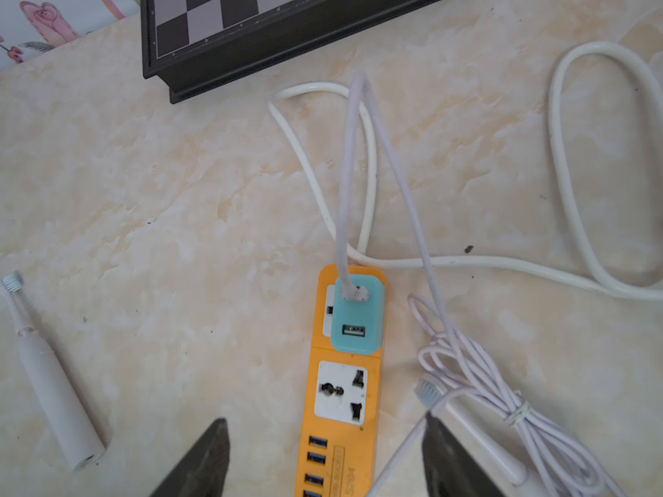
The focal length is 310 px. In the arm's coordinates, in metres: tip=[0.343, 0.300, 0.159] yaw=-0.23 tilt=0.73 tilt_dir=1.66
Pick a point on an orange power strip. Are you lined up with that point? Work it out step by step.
Orange power strip: pixel (340, 405)
Going straight down, the gripper lands at: (374, 387)
Offset right in the image ~ -0.022 m
Offset up in the image ~ -0.011 m
Image right, in the arm's axes = (cos(yaw), sin(yaw)) = (cos(-0.23), sin(-0.23)) = (0.974, -0.228)
Image up, in the arm's axes = (-sin(yaw), cos(yaw)) = (0.228, 0.974)
Move = offset right * image right + offset up * image up = -0.022 * (0.974, -0.228) + (-0.011) * (0.228, 0.974) = (-0.024, -0.006) m
Target = tip + move = (0.343, 0.300) + (-0.024, -0.006) = (0.319, 0.294) m
Length of the move = sqrt((-0.024)**2 + (-0.006)**2) = 0.025 m
Lined up (within 0.02 m)? 0.025 >= 0.02, so no
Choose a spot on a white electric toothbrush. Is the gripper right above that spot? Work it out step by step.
White electric toothbrush: pixel (52, 386)
Going straight down, the gripper lands at: (374, 387)
Offset right in the image ~ -0.287 m
Offset up in the image ~ -0.014 m
Image right, in the arm's axes = (cos(yaw), sin(yaw)) = (cos(-0.23), sin(-0.23)) = (0.974, -0.228)
Image up, in the arm's axes = (-sin(yaw), cos(yaw)) = (0.228, 0.974)
Move = offset right * image right + offset up * image up = -0.287 * (0.974, -0.228) + (-0.014) * (0.228, 0.974) = (-0.283, 0.052) m
Target = tip + move = (0.343, 0.300) + (-0.283, 0.052) = (0.060, 0.352) m
Length of the move = sqrt((-0.283)**2 + 0.052**2) = 0.288 m
Lined up (within 0.02 m)? 0.288 >= 0.02, so no
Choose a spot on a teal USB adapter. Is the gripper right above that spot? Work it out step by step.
Teal USB adapter: pixel (357, 316)
Going straight down, the gripper lands at: (374, 387)
Offset right in the image ~ -0.002 m
Offset up in the image ~ 0.041 m
Image right, in the arm's axes = (cos(yaw), sin(yaw)) = (cos(-0.23), sin(-0.23)) = (0.974, -0.228)
Image up, in the arm's axes = (-sin(yaw), cos(yaw)) = (0.228, 0.974)
Move = offset right * image right + offset up * image up = -0.002 * (0.974, -0.228) + 0.041 * (0.228, 0.974) = (0.007, 0.040) m
Target = tip + move = (0.343, 0.300) + (0.007, 0.040) = (0.350, 0.340) m
Length of the move = sqrt(0.007**2 + 0.040**2) = 0.041 m
Lined up (within 0.02 m)? 0.041 >= 0.02, so no
